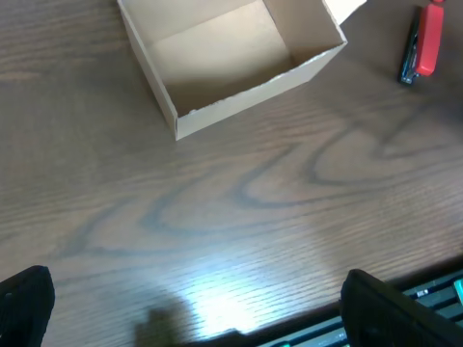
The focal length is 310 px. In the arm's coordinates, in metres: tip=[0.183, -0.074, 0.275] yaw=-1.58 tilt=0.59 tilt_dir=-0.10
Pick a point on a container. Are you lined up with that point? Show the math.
Container: pixel (251, 94)
Where the gripper would land: (178, 233)
Gap right in the picture ≈ 0.074 m
Gap up in the picture ≈ 0.149 m
Picture right, in the arm's axes = (cos(yaw), sin(yaw)) = (cos(-1.58), sin(-1.58)) = (-0.009, -1.000)
Picture up, in the arm's axes = (-sin(yaw), cos(yaw)) = (1.000, -0.009)
Move = gap right · picture right + gap up · picture up = 0.074 · (-0.009, -1.000) + 0.149 · (1.000, -0.009) = (0.148, -0.075) m
Target = tip + move = (0.183, -0.074) + (0.148, -0.075) = (0.331, -0.149) m
Distance to move = √(0.148² + (-0.075)²) = 0.166 m
Lined up (within 0.02 m)? 0.166 ≥ 0.02, so no
